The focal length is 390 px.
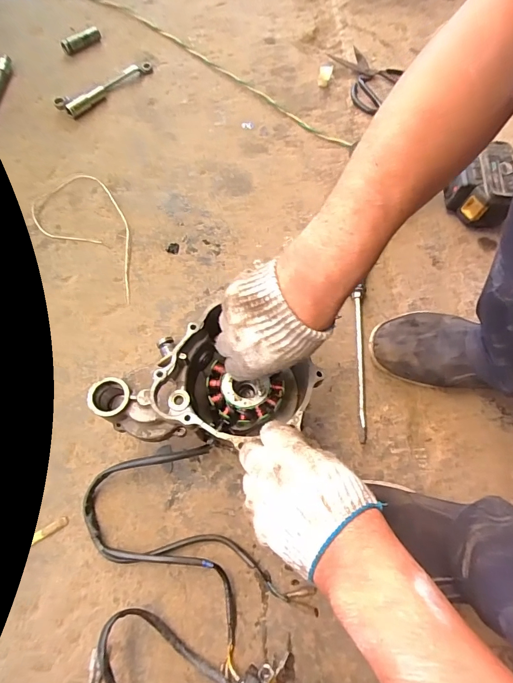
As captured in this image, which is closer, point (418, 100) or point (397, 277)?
point (418, 100)

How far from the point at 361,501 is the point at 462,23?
34.7cm

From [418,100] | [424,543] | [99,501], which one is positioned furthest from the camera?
[99,501]

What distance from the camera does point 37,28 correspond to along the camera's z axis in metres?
0.744

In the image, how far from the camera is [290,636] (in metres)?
0.385

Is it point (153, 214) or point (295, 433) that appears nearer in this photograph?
point (295, 433)

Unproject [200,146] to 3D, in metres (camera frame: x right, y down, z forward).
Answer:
(-0.096, -0.333, 0.657)

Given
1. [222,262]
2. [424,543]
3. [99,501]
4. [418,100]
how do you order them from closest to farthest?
[418,100]
[424,543]
[99,501]
[222,262]

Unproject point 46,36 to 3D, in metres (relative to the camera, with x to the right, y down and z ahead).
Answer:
(-0.404, -0.587, 0.740)

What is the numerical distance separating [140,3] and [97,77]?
23.1cm

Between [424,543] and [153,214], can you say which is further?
[153,214]

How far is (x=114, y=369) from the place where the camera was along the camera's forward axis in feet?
1.606

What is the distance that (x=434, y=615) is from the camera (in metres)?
0.223

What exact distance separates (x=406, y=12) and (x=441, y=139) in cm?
90.2

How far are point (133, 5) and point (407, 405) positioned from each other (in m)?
0.938

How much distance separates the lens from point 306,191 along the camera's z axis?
0.634m

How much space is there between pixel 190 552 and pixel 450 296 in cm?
48.5

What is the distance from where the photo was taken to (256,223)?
602 millimetres

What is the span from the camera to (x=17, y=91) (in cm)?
68.2

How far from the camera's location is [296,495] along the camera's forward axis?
284 millimetres

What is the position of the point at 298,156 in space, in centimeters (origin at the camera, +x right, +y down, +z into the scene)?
(7.2, -32.1, 66.9)

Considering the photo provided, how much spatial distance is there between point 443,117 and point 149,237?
41.8 cm

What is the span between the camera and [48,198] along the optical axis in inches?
23.41
